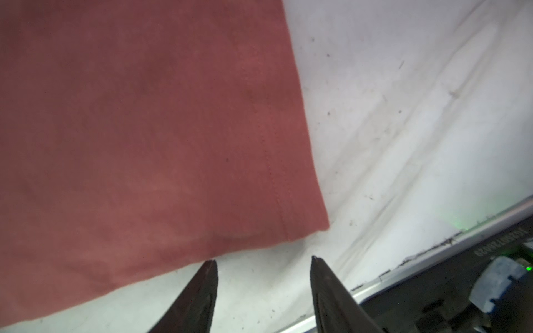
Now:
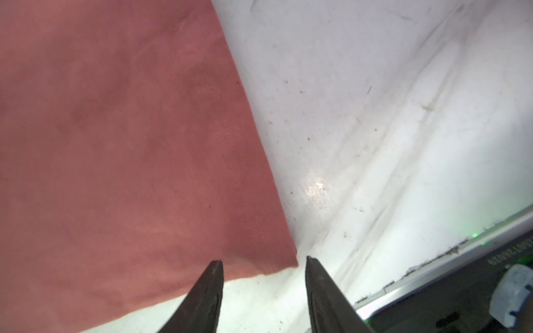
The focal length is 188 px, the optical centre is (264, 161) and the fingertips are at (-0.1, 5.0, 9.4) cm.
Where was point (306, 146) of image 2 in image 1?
[324, 122]
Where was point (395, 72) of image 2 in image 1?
[431, 48]
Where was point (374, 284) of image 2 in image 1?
[371, 273]
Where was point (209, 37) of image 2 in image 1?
out of view
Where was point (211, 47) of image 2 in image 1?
out of view
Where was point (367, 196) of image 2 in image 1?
[379, 183]
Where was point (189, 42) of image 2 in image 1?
out of view
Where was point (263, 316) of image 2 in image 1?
[255, 304]
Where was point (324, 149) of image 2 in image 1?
[344, 128]
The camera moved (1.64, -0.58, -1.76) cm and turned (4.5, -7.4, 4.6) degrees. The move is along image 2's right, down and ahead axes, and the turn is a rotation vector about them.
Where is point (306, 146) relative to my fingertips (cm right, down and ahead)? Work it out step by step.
Match in image 1: (324, 122)
Lens distortion: small
With the camera's turn undone = (324, 122) rotated by (-4.5, 7.4, -4.6) degrees = (348, 130)
Parallax in x = 348 - 306 = 42 px
Pixels from centre = 348 - 264 = 84 px
Depth = (focal length * move right - pixels from centre * move ahead) / parallax = (188 * 1.64 - 84 * (-1.76)) / 42 = (308.32 - (-147.84)) / 42 = 456.16 / 42 = 10.9 cm
Right of the camera = (x - centre x) * depth / focal length = (306 - 264) * 10.9 / 188 = 2.4 cm
Down from the camera = (y - centre y) * depth / focal length = (146 - 161) * 10.9 / 188 = -0.9 cm
Offset = (right, down, depth) - fingertips = (2.4, -0.9, 10.9) - (-0.1, 5.0, 9.4) = (2.5, -5.9, 1.5) cm
Between the fingers? no
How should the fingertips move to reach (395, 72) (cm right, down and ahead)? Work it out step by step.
Match in image 1: (431, 48)
Lens distortion: small
With the camera's turn undone = (431, 48) rotated by (-4.5, 7.4, -4.6) degrees = (460, 39)
Parallax in x = 460 - 395 = 65 px
Pixels from centre = 460 - 264 = 196 px
Depth = (focal length * move right - pixels from centre * move ahead) / parallax = (188 * 1.64 - 196 * (-1.76)) / 65 = (308.32 - (-344.96)) / 65 = 653.28 / 65 = 10.1 cm
Right of the camera ≈ 7.1 cm
Down from the camera ≈ -4.5 cm
Offset = (right, down, depth) - fingertips = (7.1, -4.5, 10.1) - (-0.1, 5.0, 9.4) = (7.2, -9.5, 0.7) cm
Between the fingers? no
